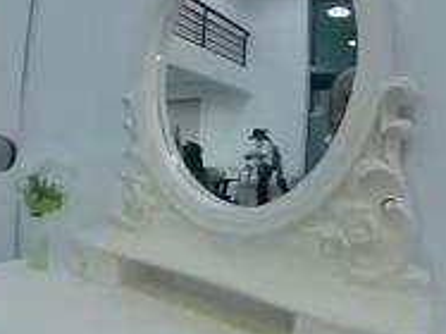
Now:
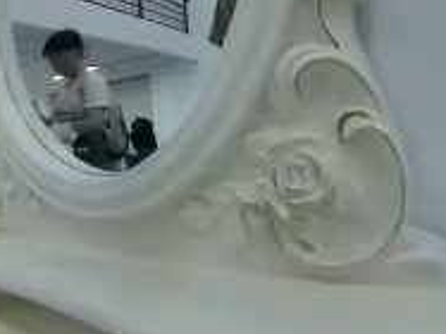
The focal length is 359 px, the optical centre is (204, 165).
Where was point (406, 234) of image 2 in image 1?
[408, 267]
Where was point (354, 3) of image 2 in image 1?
[401, 141]
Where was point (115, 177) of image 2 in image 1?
[238, 209]
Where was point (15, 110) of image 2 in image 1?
[167, 150]
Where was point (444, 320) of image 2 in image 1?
[421, 311]
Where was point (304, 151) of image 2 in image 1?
[362, 215]
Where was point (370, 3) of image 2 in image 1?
[411, 141]
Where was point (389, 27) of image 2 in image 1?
[417, 157]
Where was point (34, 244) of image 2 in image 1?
[164, 242]
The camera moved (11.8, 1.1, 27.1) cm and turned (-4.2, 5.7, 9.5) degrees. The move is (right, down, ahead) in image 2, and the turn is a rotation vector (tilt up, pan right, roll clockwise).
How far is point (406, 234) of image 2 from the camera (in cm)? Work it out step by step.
Same point in image 1: (408, 267)
Lens distortion: too large to triangulate
Depth by eye ≈ 27.8 cm
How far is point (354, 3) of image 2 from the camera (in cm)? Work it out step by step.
Same point in image 1: (401, 141)
Lens distortion: too large to triangulate
Depth by eye ≈ 26.6 cm
